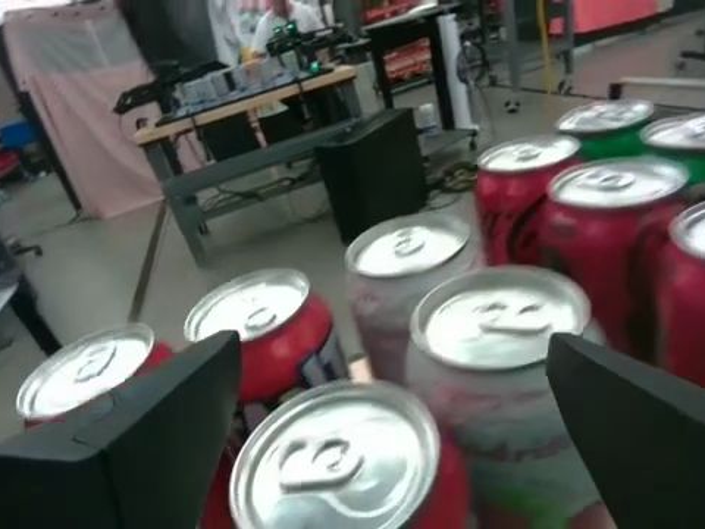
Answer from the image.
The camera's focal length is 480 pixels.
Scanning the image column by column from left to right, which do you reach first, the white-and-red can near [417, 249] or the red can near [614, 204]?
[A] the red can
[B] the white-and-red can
B
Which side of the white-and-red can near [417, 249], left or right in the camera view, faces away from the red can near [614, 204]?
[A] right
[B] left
B
